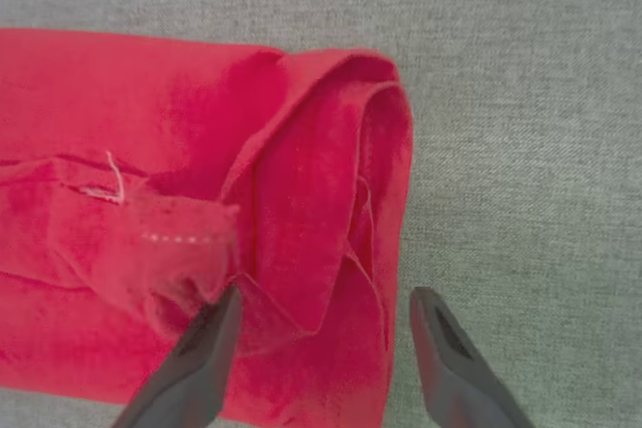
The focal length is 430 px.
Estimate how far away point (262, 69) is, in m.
0.120
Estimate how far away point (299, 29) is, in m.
0.138
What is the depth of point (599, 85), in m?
0.123
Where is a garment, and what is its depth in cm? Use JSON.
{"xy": [36, 182], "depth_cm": 13.2}
